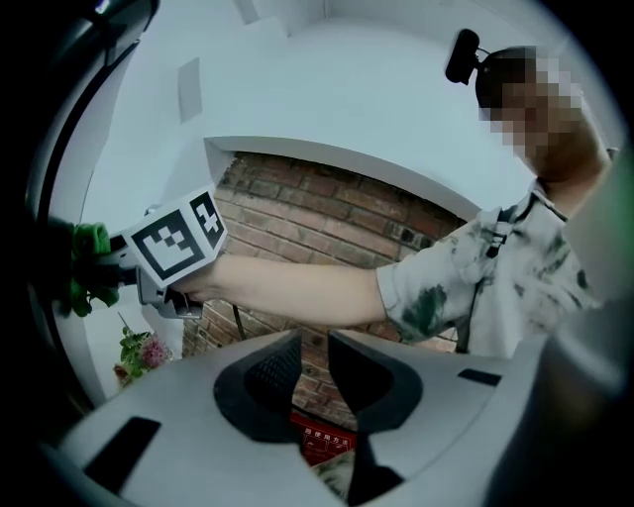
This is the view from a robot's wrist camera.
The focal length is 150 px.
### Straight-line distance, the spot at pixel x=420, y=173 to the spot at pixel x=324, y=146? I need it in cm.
approx. 23.6 cm

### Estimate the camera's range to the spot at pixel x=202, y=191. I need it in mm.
approx. 126 mm

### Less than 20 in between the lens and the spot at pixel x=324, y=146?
yep

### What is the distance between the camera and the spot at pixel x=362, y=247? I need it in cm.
approx. 43.6 cm

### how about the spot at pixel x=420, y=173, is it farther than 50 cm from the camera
nope

